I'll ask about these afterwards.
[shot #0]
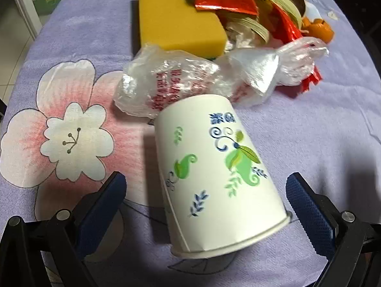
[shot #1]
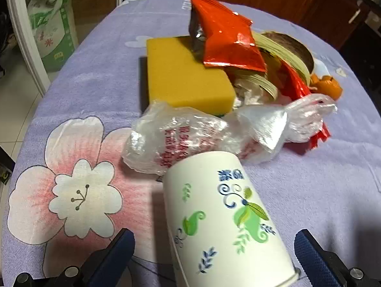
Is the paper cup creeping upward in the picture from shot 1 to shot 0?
yes
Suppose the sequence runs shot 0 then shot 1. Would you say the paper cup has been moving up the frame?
no
